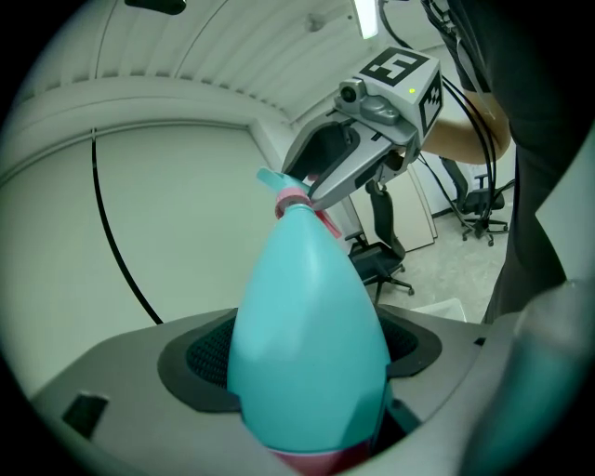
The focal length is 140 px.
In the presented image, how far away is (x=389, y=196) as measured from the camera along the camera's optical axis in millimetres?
1007

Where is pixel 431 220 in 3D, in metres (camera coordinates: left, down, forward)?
(-1.817, -0.239, 1.533)

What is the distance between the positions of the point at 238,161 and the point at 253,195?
467 mm

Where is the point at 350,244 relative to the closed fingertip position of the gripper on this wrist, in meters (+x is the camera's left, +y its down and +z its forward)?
(-0.906, 0.061, 2.434)

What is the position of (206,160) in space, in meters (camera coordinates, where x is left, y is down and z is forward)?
(0.910, -0.751, 1.109)

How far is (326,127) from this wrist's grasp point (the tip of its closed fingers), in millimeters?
179

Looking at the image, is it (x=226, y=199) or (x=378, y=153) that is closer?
(x=378, y=153)

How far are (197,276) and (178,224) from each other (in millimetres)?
396

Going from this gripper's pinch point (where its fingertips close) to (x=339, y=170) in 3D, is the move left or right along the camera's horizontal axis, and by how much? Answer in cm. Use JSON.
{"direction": "right", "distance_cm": 2.6}

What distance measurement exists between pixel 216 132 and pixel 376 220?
210.8 centimetres

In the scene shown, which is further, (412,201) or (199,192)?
(412,201)

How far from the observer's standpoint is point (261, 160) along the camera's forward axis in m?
1.73

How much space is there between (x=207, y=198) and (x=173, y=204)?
0.29 metres

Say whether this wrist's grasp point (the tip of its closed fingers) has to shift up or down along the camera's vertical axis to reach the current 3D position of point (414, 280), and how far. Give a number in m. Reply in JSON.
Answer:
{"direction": "down", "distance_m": 0.413}

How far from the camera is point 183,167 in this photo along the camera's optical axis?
91.6 centimetres

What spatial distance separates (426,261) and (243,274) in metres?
2.04

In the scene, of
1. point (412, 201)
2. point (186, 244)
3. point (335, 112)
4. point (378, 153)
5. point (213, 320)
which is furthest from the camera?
point (412, 201)

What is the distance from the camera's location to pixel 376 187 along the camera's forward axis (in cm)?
108.2

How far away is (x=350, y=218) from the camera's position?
2698 millimetres

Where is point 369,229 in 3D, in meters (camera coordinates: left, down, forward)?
(-1.063, -0.137, 2.058)

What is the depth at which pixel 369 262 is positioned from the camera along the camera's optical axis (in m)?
1.14

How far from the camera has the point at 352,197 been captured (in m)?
2.08

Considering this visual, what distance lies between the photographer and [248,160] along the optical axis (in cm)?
154.1

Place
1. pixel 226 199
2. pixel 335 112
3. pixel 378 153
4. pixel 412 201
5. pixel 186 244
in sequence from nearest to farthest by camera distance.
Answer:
pixel 378 153, pixel 335 112, pixel 186 244, pixel 226 199, pixel 412 201

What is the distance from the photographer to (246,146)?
1585mm

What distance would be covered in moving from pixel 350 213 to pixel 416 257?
57.33 inches

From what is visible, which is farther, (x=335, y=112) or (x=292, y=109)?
(x=292, y=109)
